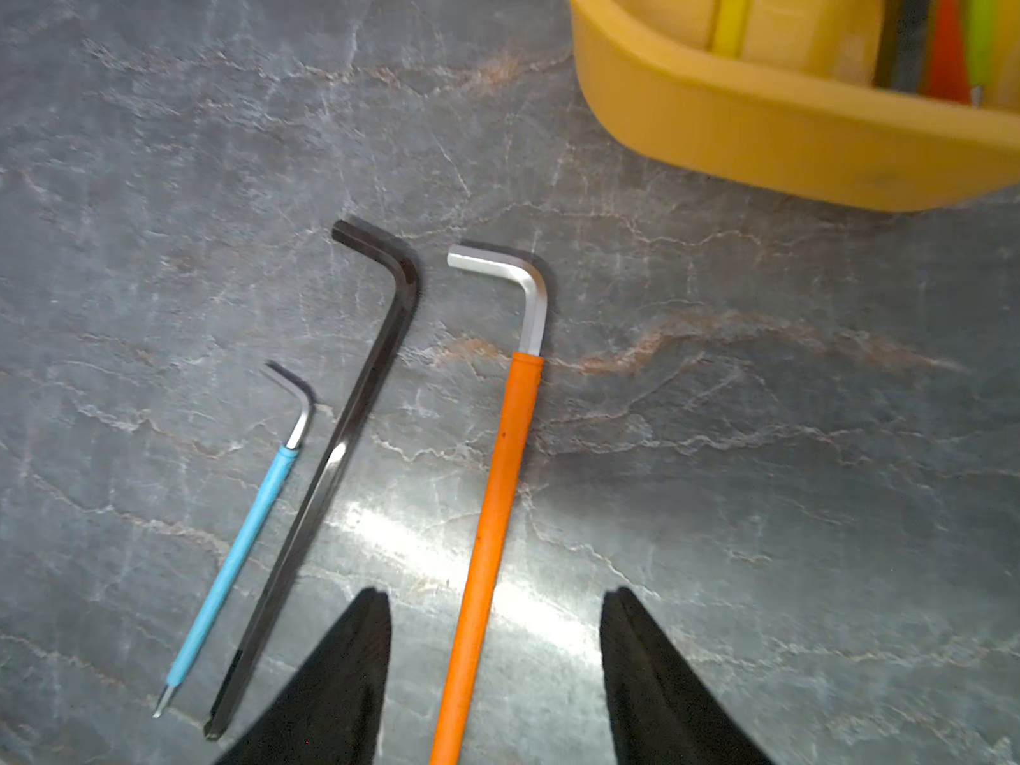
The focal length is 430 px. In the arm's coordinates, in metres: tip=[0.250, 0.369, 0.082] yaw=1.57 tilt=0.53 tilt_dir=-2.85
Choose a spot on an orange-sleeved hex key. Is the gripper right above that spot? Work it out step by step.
Orange-sleeved hex key: at (498, 476)
Spot straight below the gripper: (519, 527)
Error right in the picture ≈ -0.007 m
Error up in the picture ≈ 0.019 m
Picture right, in the arm's axes = (cos(yaw), sin(yaw)) = (cos(1.57), sin(1.57)) = (0.001, 1.000)
Picture up, in the arm's axes = (-sin(yaw), cos(yaw)) = (-1.000, 0.001)
Move = error right × picture right + error up × picture up = -0.007 × (0.001, 1.000) + 0.019 × (-1.000, 0.001) = (-0.019, -0.007) m
New position = tip + move = (0.250, 0.369) + (-0.019, -0.007) = (0.231, 0.362) m
Length of the move = √((-0.019)² + (-0.007)²) = 0.02025 m
Lined up (within 0.02 m)? 0.02025 ≥ 0.02, so no
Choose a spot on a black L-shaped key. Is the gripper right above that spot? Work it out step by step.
Black L-shaped key: at (338, 451)
Spot straight below the gripper: (519, 527)
Error right in the picture ≈ -0.071 m
Error up in the picture ≈ 0.026 m
Picture right, in the arm's axes = (cos(yaw), sin(yaw)) = (cos(1.57), sin(1.57)) = (0.001, 1.000)
Picture up, in the arm's axes = (-sin(yaw), cos(yaw)) = (-1.000, 0.001)
Move = error right × picture right + error up × picture up = -0.071 × (0.001, 1.000) + 0.026 × (-1.000, 0.001) = (-0.026, -0.071) m
New position = tip + move = (0.250, 0.369) + (-0.026, -0.071) = (0.224, 0.298) m
Length of the move = √((-0.026)² + (-0.071)²) = 0.076 m
Lined up (within 0.02 m)? 0.076 ≥ 0.02, so no
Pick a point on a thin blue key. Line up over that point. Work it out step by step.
Thin blue key: at (247, 542)
Spot straight below the gripper: (519, 527)
Error right in the picture ≈ -0.111 m
Error up in the picture ≈ -0.010 m
Picture right, in the arm's axes = (cos(yaw), sin(yaw)) = (cos(1.57), sin(1.57)) = (0.001, 1.000)
Picture up, in the arm's axes = (-sin(yaw), cos(yaw)) = (-1.000, 0.001)
Move = error right × picture right + error up × picture up = -0.111 × (0.001, 1.000) + (-0.010) × (-1.000, 0.001) = (0.010, -0.111) m
New position = tip + move = (0.250, 0.369) + (0.010, -0.111) = (0.260, 0.258) m
Length of the move = √(0.010² + (-0.111)²) = 0.111 m
Lined up already (within 0.02 m)? 0.111 ≥ 0.02, so no
